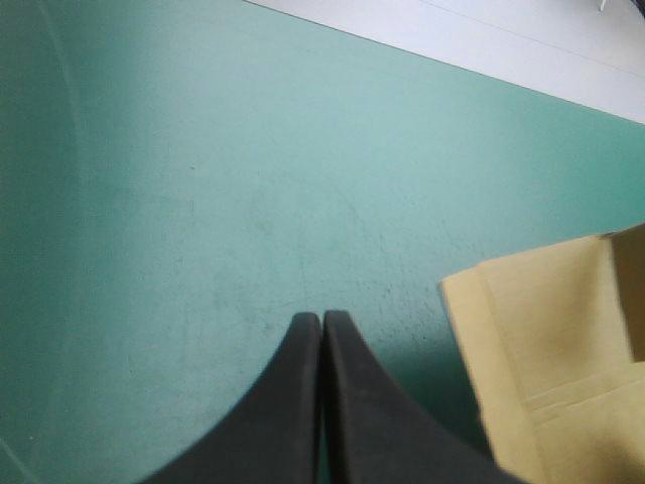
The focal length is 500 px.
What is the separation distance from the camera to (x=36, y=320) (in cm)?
30.4

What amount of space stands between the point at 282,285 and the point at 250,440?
31.8 cm

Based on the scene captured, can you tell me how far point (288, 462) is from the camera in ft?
0.20

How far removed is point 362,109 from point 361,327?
0.846ft

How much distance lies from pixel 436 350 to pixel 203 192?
229 millimetres

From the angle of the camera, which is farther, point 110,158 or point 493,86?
point 493,86

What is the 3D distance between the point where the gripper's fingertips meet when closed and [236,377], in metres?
0.23

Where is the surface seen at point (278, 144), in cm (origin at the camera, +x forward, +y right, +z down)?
(46.7, -3.7, -6.8)

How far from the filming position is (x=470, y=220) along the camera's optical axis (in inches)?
20.27

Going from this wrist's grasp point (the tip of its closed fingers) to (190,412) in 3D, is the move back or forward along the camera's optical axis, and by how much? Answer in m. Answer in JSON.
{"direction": "forward", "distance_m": 0.189}

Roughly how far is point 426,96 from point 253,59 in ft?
0.72

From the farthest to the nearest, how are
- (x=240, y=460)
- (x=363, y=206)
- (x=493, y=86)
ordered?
(x=493, y=86) > (x=363, y=206) > (x=240, y=460)

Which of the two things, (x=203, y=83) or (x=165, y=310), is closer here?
(x=165, y=310)

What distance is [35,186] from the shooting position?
35.1cm

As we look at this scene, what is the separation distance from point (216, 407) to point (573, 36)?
90.6 cm

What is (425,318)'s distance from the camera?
42.1 cm

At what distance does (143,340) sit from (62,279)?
0.213 feet

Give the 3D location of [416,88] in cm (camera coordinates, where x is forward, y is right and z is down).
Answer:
(61.2, 12.0, -15.8)

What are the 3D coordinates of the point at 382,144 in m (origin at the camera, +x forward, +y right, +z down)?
(0.527, 0.068, -0.077)

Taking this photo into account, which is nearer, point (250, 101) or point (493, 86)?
point (250, 101)

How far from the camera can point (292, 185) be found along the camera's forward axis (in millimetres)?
446

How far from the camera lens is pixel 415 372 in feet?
1.27

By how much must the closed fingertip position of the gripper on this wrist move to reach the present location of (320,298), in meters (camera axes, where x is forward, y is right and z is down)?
(0.271, 0.000, 0.033)

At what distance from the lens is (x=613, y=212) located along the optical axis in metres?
0.63

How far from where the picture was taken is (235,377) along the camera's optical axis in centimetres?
33.1

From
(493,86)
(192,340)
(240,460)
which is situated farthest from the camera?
(493,86)

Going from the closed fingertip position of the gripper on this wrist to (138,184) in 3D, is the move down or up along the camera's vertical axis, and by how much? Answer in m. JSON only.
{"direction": "up", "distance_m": 0.057}
